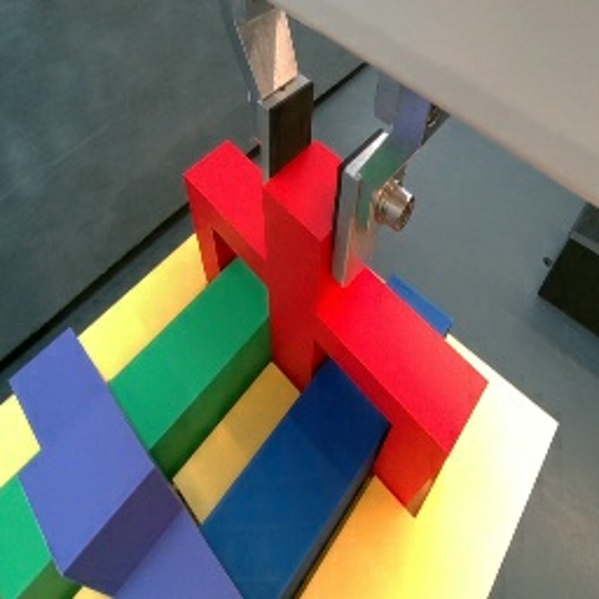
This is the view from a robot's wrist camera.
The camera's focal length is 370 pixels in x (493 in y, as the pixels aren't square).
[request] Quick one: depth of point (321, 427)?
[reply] 16.4 cm or so.
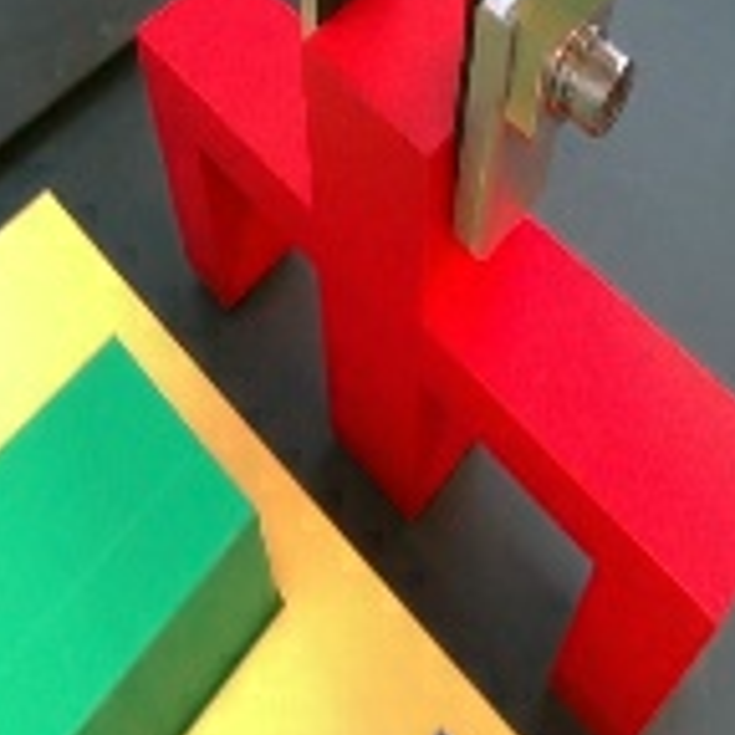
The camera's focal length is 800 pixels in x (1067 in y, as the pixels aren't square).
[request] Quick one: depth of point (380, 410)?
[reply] 18.3 cm or so.
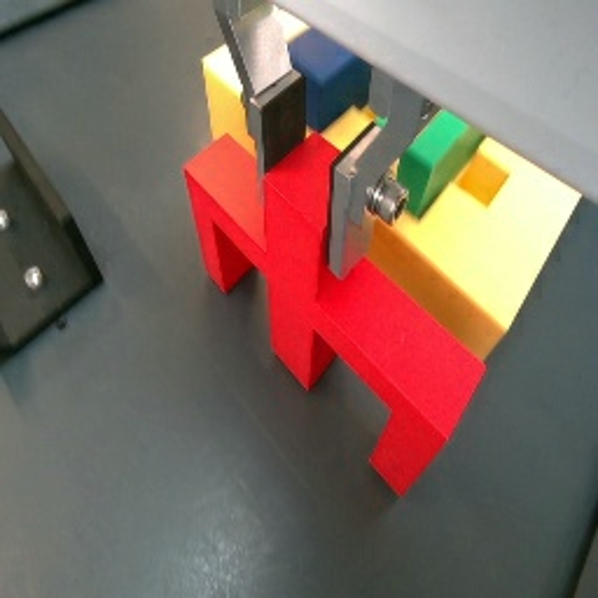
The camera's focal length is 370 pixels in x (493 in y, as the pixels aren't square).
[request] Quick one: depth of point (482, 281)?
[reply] 18.1 cm or so.
